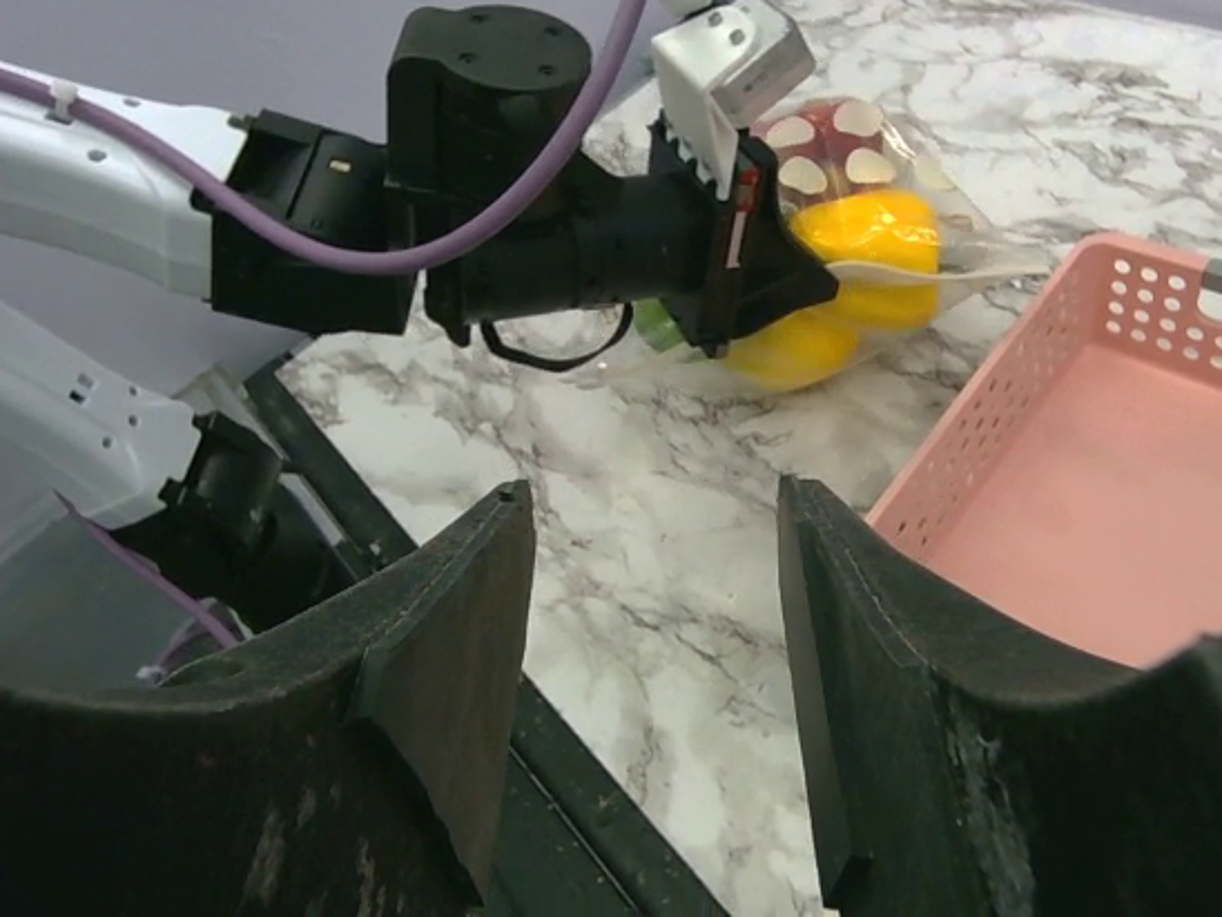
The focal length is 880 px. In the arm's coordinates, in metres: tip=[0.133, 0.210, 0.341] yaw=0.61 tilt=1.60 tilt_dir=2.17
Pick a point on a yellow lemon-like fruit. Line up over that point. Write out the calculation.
Yellow lemon-like fruit: pixel (808, 346)
Going straight down, the gripper lands at: (883, 906)
Error right in the picture ≈ 0.008 m, ignoring height (the point only appears left of the landing spot because of the viewpoint)
Error up in the picture ≈ 0.263 m
Picture right, in the arm's axes = (cos(yaw), sin(yaw)) = (cos(0.61), sin(0.61)) = (0.820, 0.573)
Picture up, in the arm's axes = (-sin(yaw), cos(yaw)) = (-0.573, 0.820)
Move = error right × picture right + error up × picture up = 0.008 × (0.820, 0.573) + 0.263 × (-0.573, 0.820) = (-0.144, 0.220) m
Goal = tip + move = (0.133, 0.210) + (-0.144, 0.220) = (-0.011, 0.430) m
Length of the move = √((-0.144)² + 0.220²) = 0.263 m
Lined up already (within 0.02 m)? 0.263 ≥ 0.02, so no
